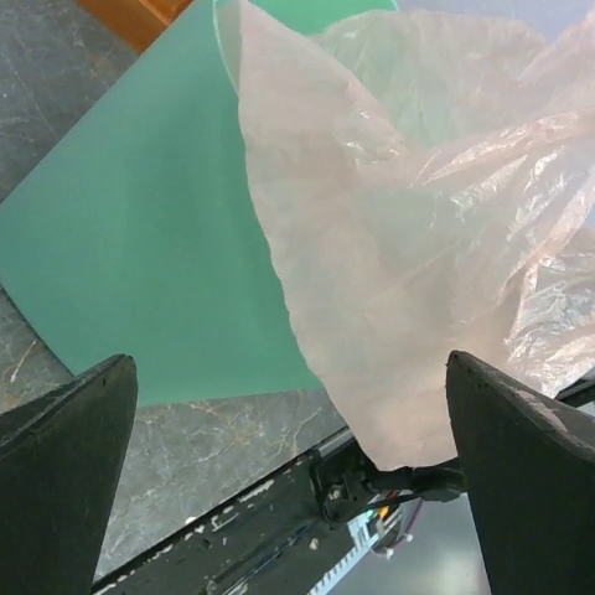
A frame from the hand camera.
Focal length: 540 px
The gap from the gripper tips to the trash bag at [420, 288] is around 2.2 inches.
